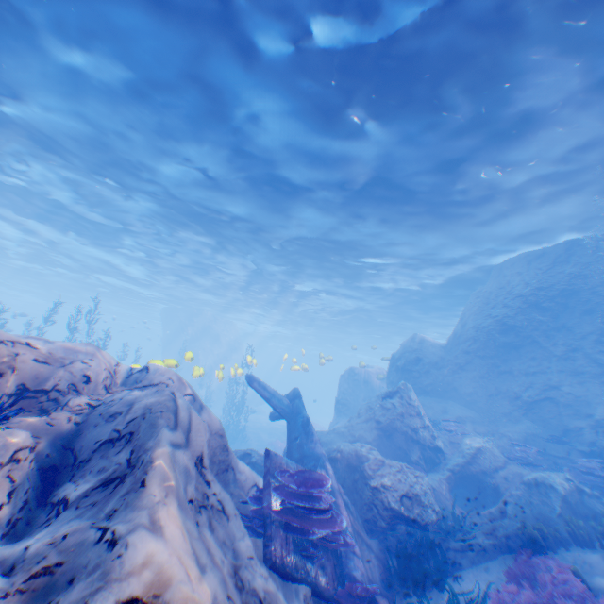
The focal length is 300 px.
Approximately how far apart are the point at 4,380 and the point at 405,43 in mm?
10914

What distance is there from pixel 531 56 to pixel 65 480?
13.0 metres

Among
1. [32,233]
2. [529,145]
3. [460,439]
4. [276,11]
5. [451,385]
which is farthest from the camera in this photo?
[32,233]

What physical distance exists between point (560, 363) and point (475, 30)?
543 inches

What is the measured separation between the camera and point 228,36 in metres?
8.01

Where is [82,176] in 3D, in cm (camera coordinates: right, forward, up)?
(-1105, 1520, 634)

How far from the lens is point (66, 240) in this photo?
24.1m

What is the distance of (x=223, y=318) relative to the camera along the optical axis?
146 ft

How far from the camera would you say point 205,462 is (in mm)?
5332

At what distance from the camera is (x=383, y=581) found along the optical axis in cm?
761

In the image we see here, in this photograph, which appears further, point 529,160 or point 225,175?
point 225,175

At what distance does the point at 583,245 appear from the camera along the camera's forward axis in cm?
1392

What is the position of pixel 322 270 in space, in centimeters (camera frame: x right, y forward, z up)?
(150, 2230, 233)

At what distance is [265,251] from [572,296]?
54.9 ft

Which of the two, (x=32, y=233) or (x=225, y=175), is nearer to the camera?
(x=225, y=175)

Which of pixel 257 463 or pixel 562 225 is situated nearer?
pixel 257 463

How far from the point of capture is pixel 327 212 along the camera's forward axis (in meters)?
15.1

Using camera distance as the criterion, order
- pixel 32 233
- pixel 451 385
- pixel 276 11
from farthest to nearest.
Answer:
pixel 32 233 > pixel 451 385 > pixel 276 11

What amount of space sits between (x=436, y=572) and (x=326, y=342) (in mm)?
45125

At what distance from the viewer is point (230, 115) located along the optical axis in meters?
10.4

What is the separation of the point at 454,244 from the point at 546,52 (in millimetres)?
9692

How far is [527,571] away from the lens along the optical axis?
7.02 meters

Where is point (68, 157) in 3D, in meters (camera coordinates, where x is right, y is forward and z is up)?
(-10.76, 13.91, 6.67)
